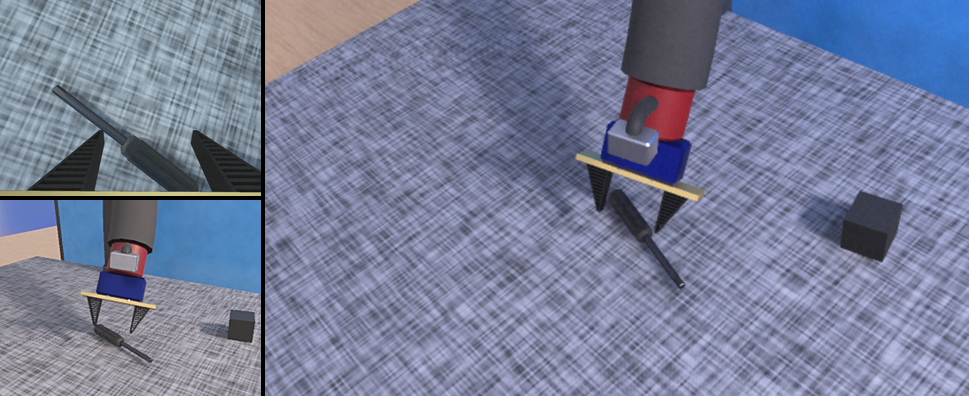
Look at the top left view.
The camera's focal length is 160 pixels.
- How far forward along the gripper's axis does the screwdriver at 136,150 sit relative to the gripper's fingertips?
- 9 millimeters.
